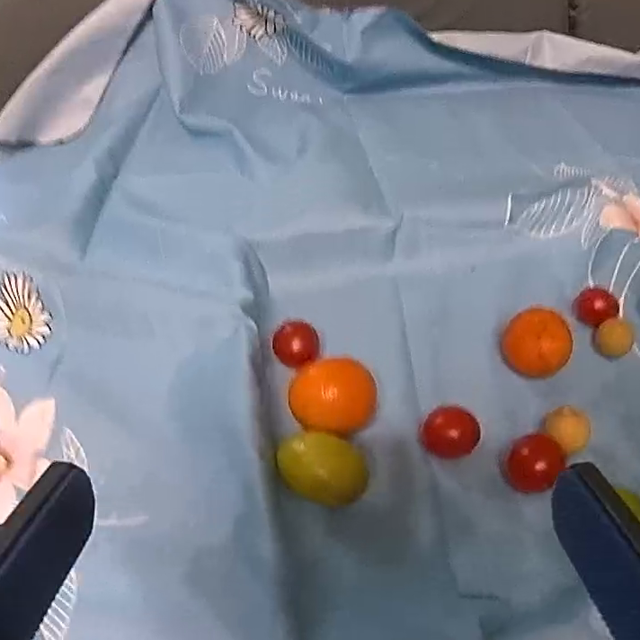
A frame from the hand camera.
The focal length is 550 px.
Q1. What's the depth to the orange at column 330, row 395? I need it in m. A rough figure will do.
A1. Along the camera's viewing axis, the orange at column 330, row 395 is 0.27 m out.

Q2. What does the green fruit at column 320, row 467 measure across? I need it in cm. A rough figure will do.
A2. The real-world width of the green fruit at column 320, row 467 is close to 4 cm.

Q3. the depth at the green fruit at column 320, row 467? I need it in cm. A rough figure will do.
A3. The green fruit at column 320, row 467 sits 25 cm from the camera.

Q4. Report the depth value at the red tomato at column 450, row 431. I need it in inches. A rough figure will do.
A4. The red tomato at column 450, row 431 is at a depth of 11 in.

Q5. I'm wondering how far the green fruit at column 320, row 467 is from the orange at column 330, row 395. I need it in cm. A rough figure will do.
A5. The real-world distance between the orange at column 330, row 395 and the green fruit at column 320, row 467 is approximately 4 cm.

